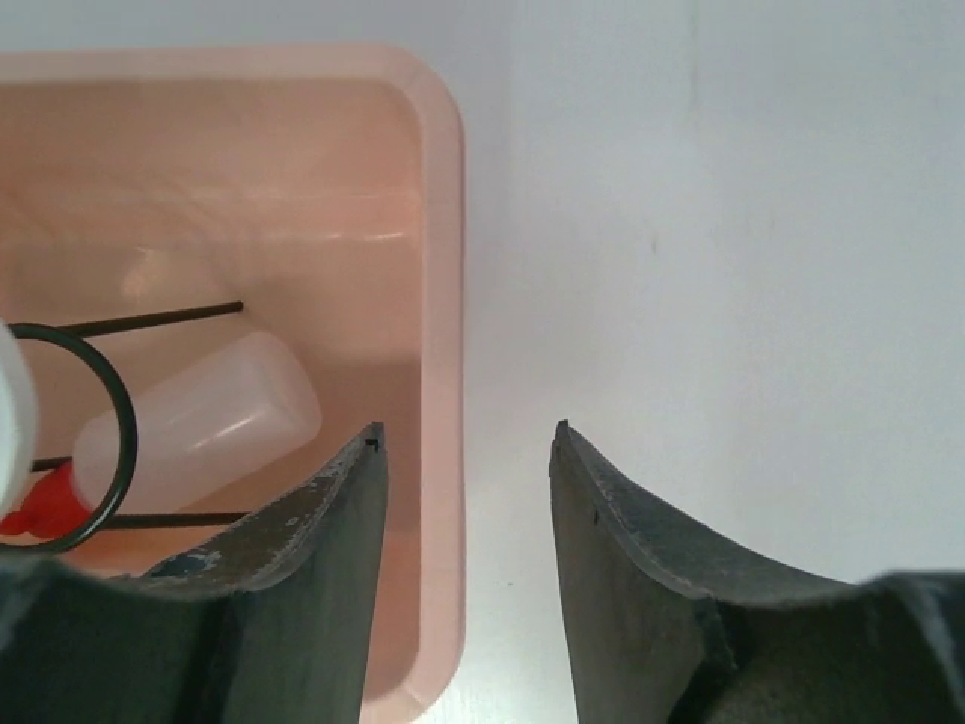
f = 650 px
<question>By how much should the gripper move forward to bring its tips level with the large pink plastic tub near column 116, row 184?</question>
<answer>~17.6 cm</answer>
<question>How far is the bottle near column 228, row 415 in front of your fingers, counting only the gripper's forward direction?</question>
<answer>~9.1 cm</answer>
<question>how far is the large pink plastic tub near column 116, row 184 off the gripper centerline, left or right?</question>
<answer>16.8 cm left</answer>
